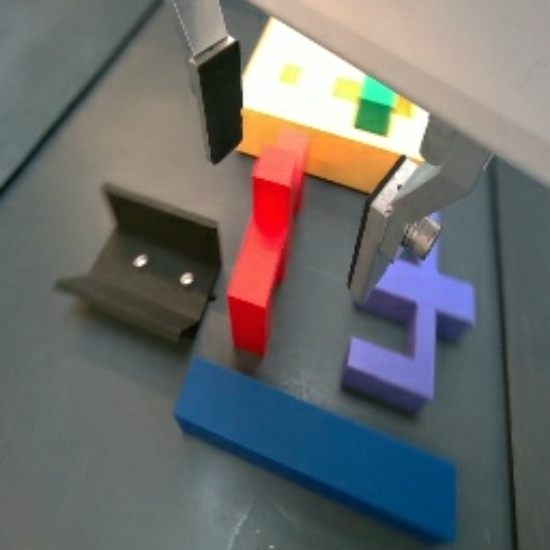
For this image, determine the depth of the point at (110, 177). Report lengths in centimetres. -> roughly 39.1 centimetres
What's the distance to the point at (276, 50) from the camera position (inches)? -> roughly 16.3 inches
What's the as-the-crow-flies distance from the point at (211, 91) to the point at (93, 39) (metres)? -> roughly 0.435 metres
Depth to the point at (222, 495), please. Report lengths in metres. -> roughly 0.253 metres
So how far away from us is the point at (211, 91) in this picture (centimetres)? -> roughly 15.0 centimetres
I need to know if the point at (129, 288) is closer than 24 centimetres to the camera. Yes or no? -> no
